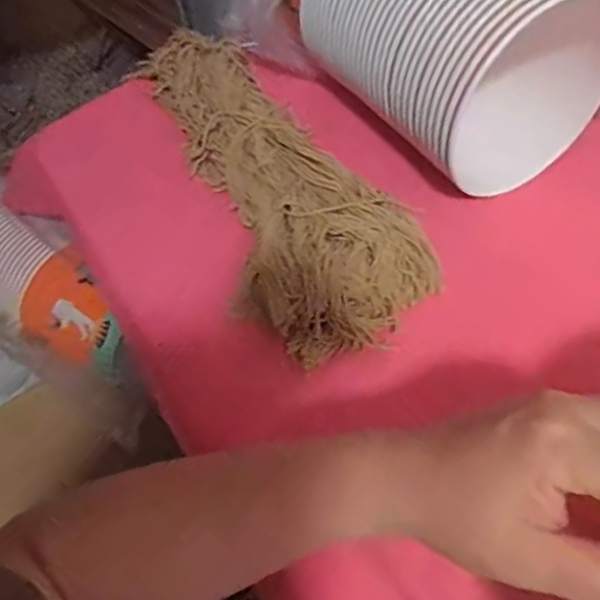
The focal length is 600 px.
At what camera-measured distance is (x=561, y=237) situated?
0.48m

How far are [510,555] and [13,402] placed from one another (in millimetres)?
688

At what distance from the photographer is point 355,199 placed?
17.40 inches

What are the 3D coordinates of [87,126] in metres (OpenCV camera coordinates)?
(-0.237, -0.194, 0.665)

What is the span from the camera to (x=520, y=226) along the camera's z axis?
48.5cm

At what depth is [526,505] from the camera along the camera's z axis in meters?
0.22

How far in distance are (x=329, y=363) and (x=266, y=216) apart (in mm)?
122

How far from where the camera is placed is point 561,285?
461mm

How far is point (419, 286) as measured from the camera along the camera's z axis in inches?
16.92

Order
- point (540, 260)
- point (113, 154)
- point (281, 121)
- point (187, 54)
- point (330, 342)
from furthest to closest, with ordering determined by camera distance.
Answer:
1. point (113, 154)
2. point (187, 54)
3. point (281, 121)
4. point (540, 260)
5. point (330, 342)

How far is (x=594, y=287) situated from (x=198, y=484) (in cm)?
33.1

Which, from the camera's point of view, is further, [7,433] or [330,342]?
[7,433]

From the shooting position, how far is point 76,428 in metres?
0.80

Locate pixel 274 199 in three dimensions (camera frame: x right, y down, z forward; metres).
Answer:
(-0.019, -0.076, 0.451)

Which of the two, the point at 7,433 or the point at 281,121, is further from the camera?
the point at 7,433

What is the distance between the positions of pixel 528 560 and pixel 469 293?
25.6cm

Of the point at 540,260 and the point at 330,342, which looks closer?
the point at 330,342

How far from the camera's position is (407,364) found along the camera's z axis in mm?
428

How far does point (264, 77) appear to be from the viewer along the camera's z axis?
1.970ft

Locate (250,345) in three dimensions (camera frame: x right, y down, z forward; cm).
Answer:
(-3.6, 3.3, 44.1)

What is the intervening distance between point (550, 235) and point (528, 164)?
0.07 m

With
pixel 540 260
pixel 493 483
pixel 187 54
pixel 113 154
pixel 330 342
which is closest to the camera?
pixel 493 483

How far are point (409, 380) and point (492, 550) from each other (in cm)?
20.8
